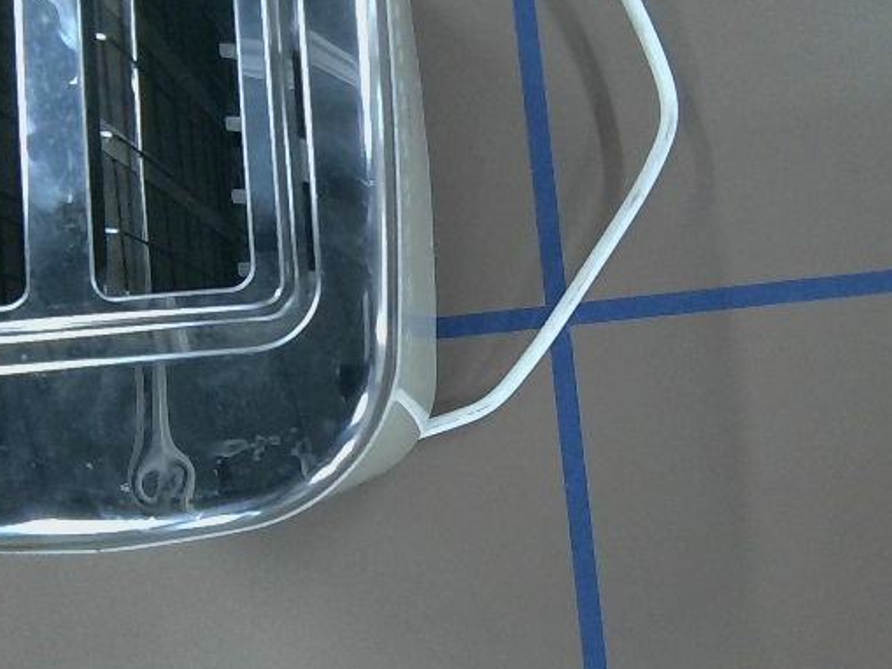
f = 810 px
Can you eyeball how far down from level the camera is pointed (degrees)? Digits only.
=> 84
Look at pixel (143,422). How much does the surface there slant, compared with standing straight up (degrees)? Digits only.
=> 88
